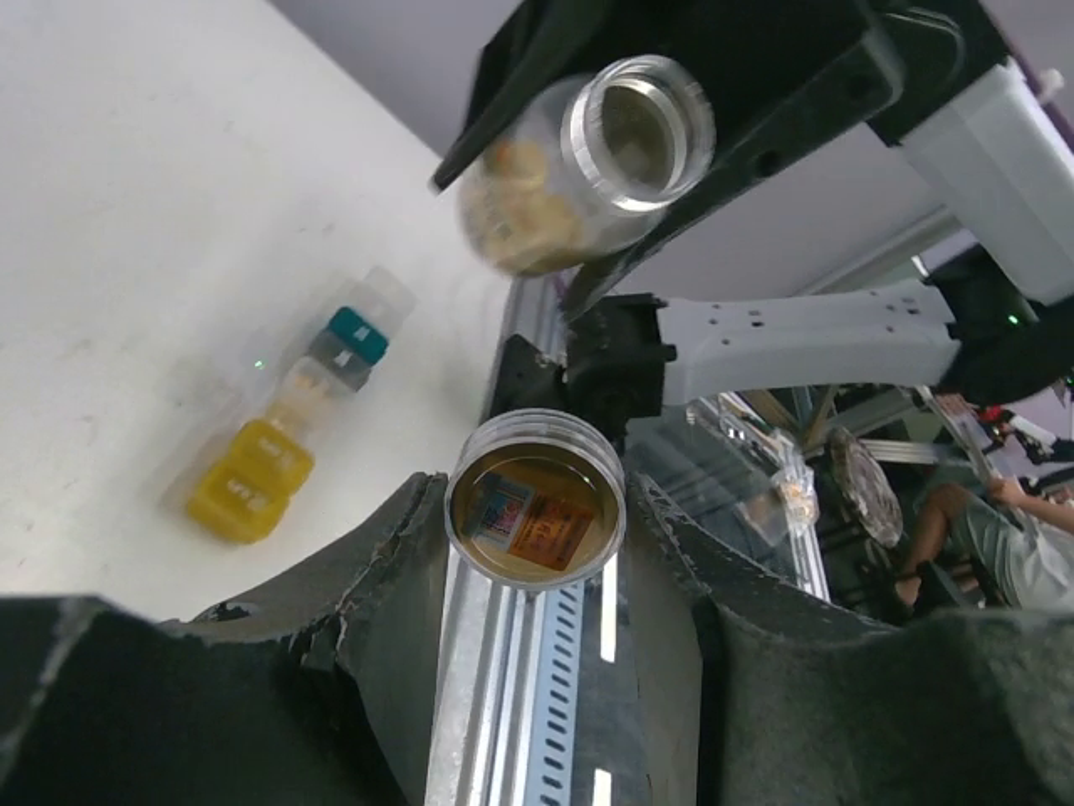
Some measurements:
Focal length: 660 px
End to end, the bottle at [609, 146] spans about 3.0 in.
